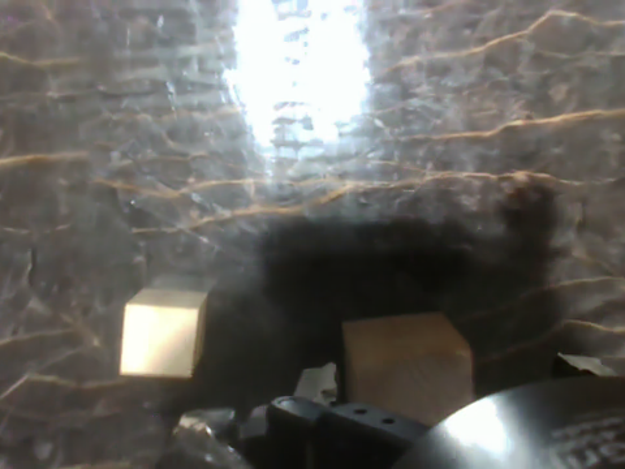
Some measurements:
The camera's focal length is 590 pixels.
In three-dimensional space, how far apart are the surface at [375, 328] and the surface at [347, 113] in millimetres? Return JSON.
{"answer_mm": 100}
Along the viewing direction, how far away is the surface at [462, 313] in millimetres? Return JSON.
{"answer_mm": 285}
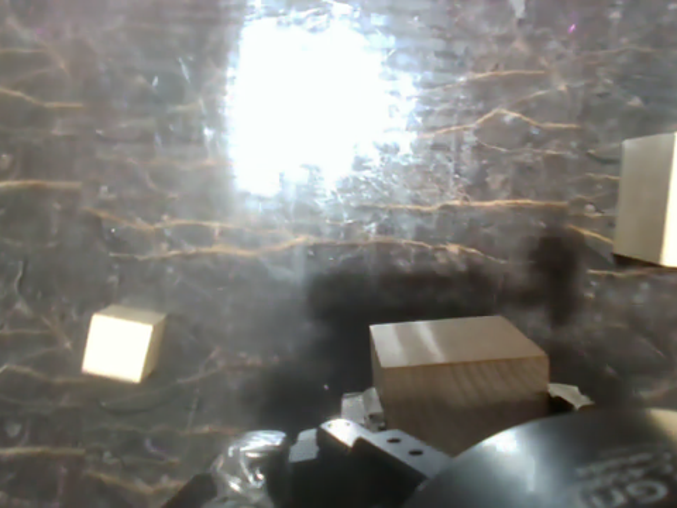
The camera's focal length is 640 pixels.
In three-dimensional space, how far apart are the surface at [574, 298] and the surface at [172, 412] in millimetres? Return JSON.
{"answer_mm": 230}
Along the viewing direction, how far away is the surface at [172, 412] in millimetres? Return JSON.
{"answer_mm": 355}
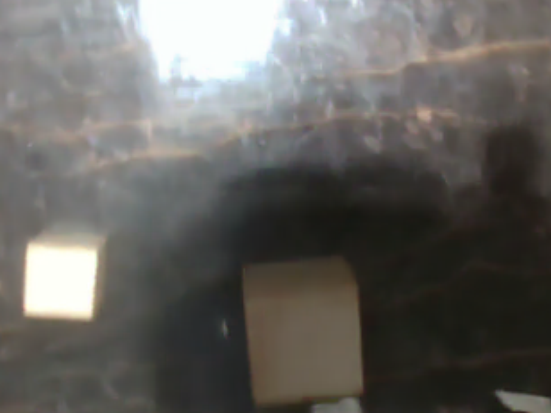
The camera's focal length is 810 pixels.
In three-dimensional space, how far apart are the surface at [374, 147] and the surface at [58, 269] in millimetres? Return JSON.
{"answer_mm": 153}
Along the viewing direction, how far away is the surface at [220, 22] in millimetres? Return JSON.
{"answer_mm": 368}
